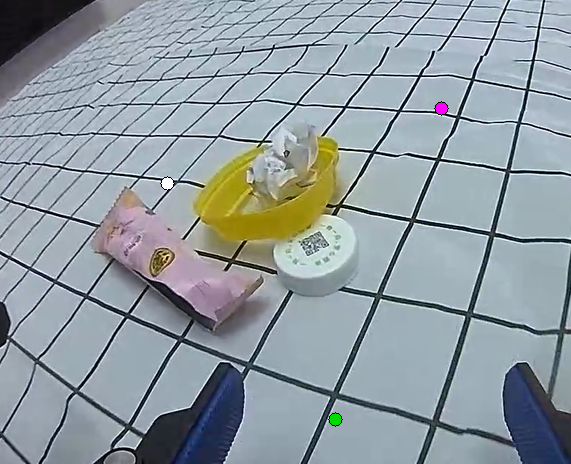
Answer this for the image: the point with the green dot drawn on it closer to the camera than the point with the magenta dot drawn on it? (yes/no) Yes.
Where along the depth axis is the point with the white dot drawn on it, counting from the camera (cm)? 28.7
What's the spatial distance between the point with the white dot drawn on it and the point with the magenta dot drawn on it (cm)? 18.2
